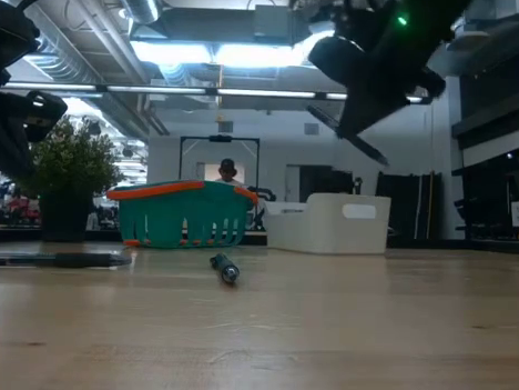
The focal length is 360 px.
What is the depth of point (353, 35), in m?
0.375
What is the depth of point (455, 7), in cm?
31.2
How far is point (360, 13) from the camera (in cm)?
35.9
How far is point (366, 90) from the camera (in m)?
0.325
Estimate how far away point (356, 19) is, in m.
0.360
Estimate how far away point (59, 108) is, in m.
0.374
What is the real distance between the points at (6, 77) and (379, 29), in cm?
35.3
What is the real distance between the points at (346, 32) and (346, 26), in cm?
1.8
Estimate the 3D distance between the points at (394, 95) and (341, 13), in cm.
10.0
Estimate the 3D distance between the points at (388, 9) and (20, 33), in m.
0.326
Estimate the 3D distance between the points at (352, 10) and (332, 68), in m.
0.085
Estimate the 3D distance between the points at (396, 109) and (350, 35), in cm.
9.2
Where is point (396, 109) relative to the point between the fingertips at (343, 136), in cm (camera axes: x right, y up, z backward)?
4.9, 2.4, 3.5
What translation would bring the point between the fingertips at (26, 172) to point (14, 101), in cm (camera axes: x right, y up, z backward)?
-2.2, 6.2, -2.0
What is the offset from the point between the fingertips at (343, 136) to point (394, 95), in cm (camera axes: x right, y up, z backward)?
4.4, 3.8, 4.1
